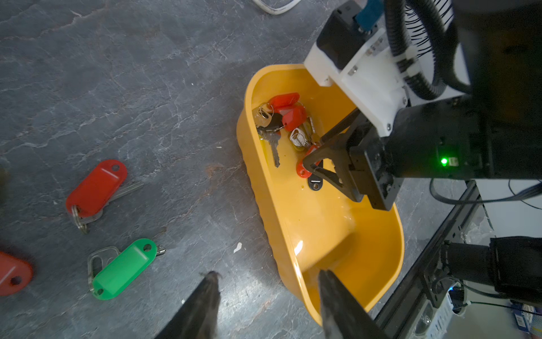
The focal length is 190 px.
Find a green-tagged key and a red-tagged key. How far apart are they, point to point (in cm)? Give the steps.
Green-tagged key: at (119, 273), depth ≈ 15.2 cm
Red-tagged key: at (89, 197), depth ≈ 15.2 cm
Gap in the image plane ≈ 6.3 cm
Depth gap = 15.2 - 15.2 = 0.0 cm
Distance = sqrt(gap in the image plane^2 + depth gap^2) = sqrt(6.3^2 + 0.0^2) = 6.3 cm
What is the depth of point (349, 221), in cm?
28.3
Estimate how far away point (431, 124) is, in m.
0.13
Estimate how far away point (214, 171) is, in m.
0.21
